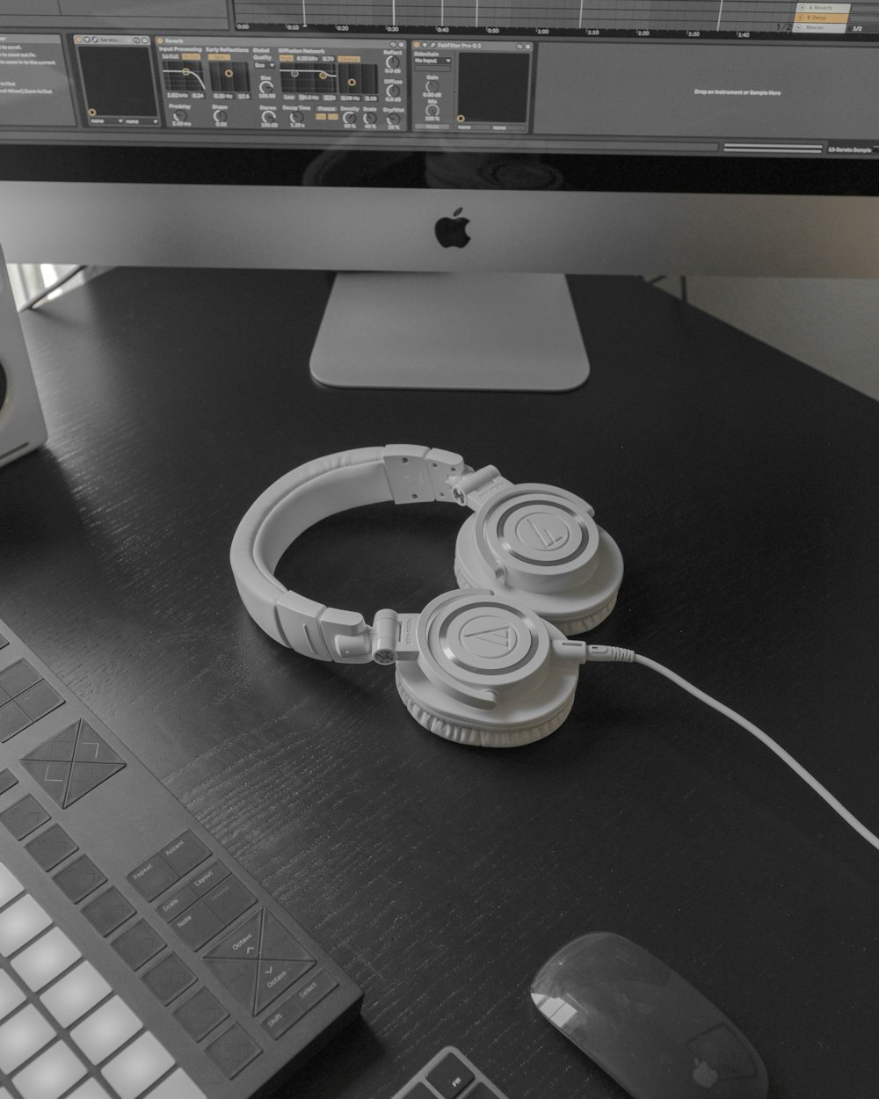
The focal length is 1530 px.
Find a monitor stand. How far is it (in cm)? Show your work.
Pixel: (449, 333)
Edge pixels: (320, 331), (579, 333)
Apparent size = √((579 − 320)² + (333 − 331)²) = 259 px
Real size ≈ 17.6 cm
Distance = focal length × real size ÷ apparent size = 1530 × 17.6 ÷ 259 = 104.0 cm
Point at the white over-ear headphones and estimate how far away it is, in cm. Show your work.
Pixel: (458, 633)
Edge pixels: (244, 518), (584, 646)
Apparent size = √((584 − 244)² + (646 − 518)²) = 363 px
Real size ≈ 19.5 cm
Distance = focal length × real size ÷ apparent size = 1530 × 19.5 ÷ 363 = 82.2 cm
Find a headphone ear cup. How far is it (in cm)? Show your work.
Pixel: (488, 672)
Edge pixels: (398, 660), (574, 691)
Apparent size = √((574 − 398)² + (691 − 660)²) = 179 px
Real size ≈ 9.1 cm
Distance = focal length × real size ÷ apparent size = 1530 × 9.1 ÷ 179 = 77.8 cm
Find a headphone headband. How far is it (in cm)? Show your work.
Pixel: (320, 504)
Edge pixels: (254, 620), (421, 447)
Apparent size = √((421 − 254)² + (620 − 447)²) = 240 px
Real size ≈ 13.8 cm
Distance = focal length × real size ÷ apparent size = 1530 × 13.8 ÷ 240 = 88.0 cm
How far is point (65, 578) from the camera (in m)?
0.868
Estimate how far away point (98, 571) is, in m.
0.874
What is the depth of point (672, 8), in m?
0.858
